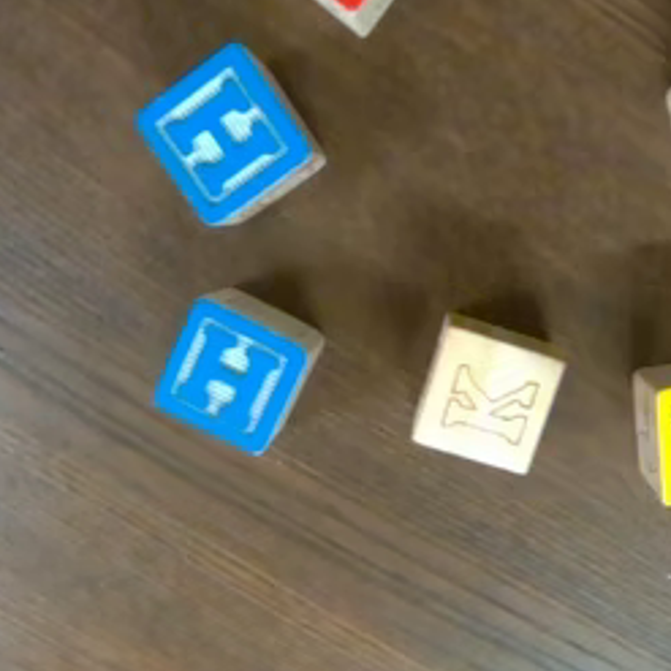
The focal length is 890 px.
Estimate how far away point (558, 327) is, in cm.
24.2
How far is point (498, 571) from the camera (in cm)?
26.1
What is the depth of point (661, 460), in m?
0.220
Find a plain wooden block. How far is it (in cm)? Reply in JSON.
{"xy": [493, 381], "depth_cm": 21.5}
